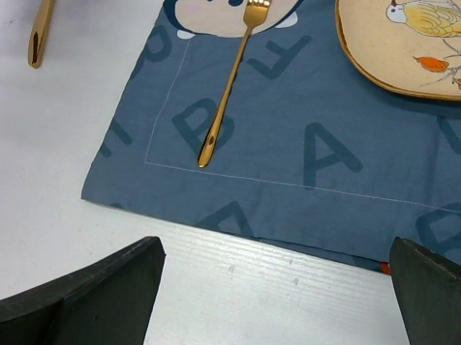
Input: Assuming the fingertips can cover 0.6 m in a straight line, is the gold fork seen at (258,6) close enough for them to reach? (Y/N)
Output: Y
Input: Left or right: which way does the bird-painted plate seen at (451,29) travel to reach the gold fork seen at (258,6) in this shot?
Output: left
Input: Does forward motion of 0.5 m put the gripper's fingertips on the far side of the point level with the bird-painted plate seen at (451,29)? (Y/N)
Output: Y
